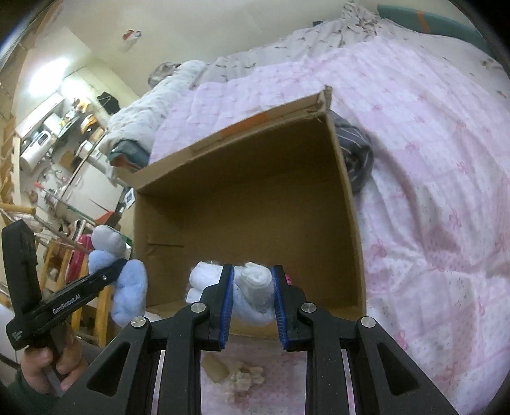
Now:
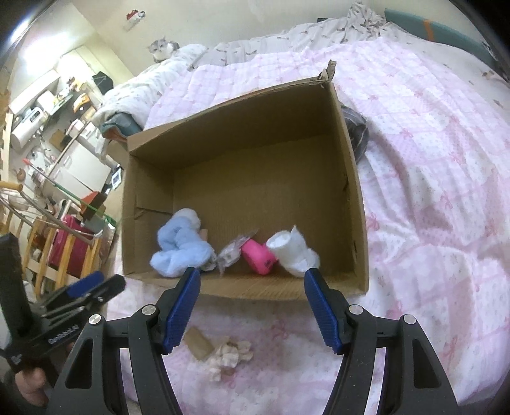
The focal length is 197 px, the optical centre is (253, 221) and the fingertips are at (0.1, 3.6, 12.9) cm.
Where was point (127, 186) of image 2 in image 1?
[138, 221]
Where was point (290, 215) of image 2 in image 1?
[298, 247]
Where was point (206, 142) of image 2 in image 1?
[211, 177]
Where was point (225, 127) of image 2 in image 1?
[228, 164]
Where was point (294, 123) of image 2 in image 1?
[296, 154]
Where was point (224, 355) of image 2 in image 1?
[237, 380]
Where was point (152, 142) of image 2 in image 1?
[158, 180]
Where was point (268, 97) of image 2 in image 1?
[267, 133]
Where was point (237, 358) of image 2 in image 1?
[249, 382]
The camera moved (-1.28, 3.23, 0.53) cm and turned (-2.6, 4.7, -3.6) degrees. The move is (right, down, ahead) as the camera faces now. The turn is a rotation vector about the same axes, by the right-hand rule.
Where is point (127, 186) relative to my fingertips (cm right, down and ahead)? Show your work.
In image 1: (138, 221)
Lens distortion: too large to triangulate
Depth ≈ 23.7 cm
Right of the camera ≈ -18.0 cm
Down from the camera ≈ -5.0 cm
Offset = (right, down, depth) - fingertips = (-18.0, -5.0, 23.7) - (0.1, 3.6, 12.9) = (-18.1, -8.6, 10.8) cm
Between the fingers? no
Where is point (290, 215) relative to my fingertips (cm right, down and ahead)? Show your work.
In image 1: (298, 247)
Lens distortion: small
Corrected for the turn = (298, 247) rotated by (2.6, -4.7, 3.6) degrees = (280, 240)
Parallax in y = 240 - 215 = 25 px
Pixels from centre = 240 - 221 = 19 px
Depth = (focal length * move down - pixels from centre * move ahead) / parallax = (197 * 3.23 - 19 * 0.53) / 25 = (636.31 - 10.07) / 25 = 626.24 / 25 = 25.0 cm
Right of the camera = (x - centre x) * depth / focal length = (290 - 253) * 25.0 / 197 = 4.7 cm
Down from the camera = (y - centre y) * depth / focal length = (215 - 221) * 25.0 / 197 = -0.8 cm
Offset = (right, down, depth) - fingertips = (4.7, -0.8, 25.0) - (0.1, 3.6, 12.9) = (4.6, -4.4, 12.1) cm
Between the fingers? no
